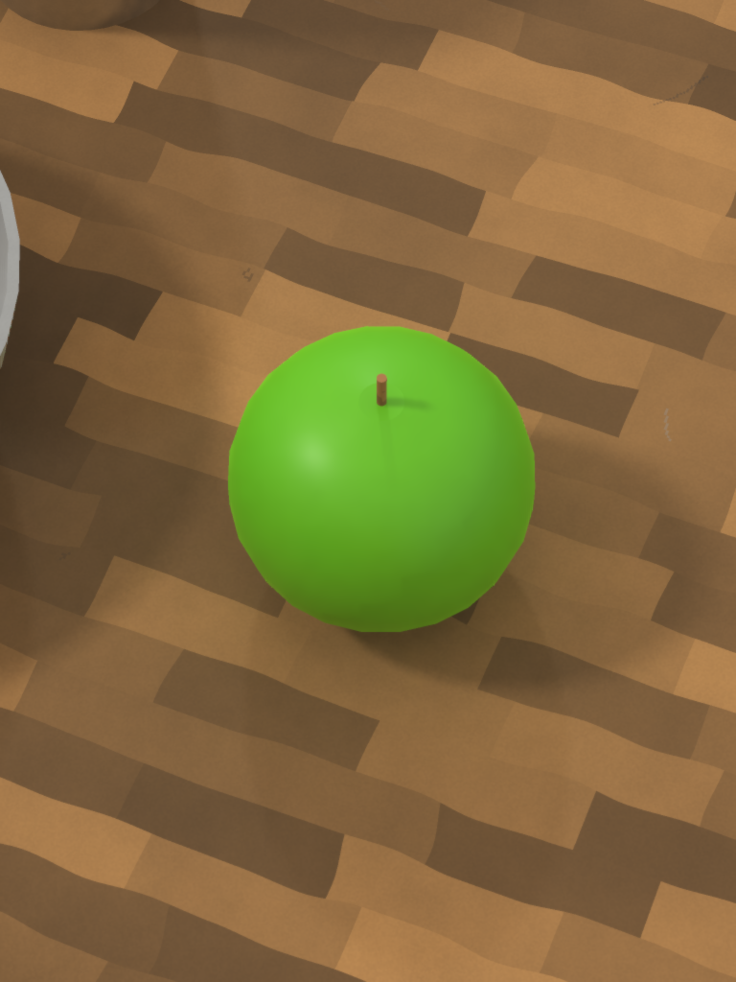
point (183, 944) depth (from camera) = 63.2 centimeters.
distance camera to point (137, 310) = 73.0 centimeters.
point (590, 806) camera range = 65.1 centimeters.
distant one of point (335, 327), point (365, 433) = Point (335, 327).
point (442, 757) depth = 65.8 centimeters.
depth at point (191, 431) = 70.9 centimeters.
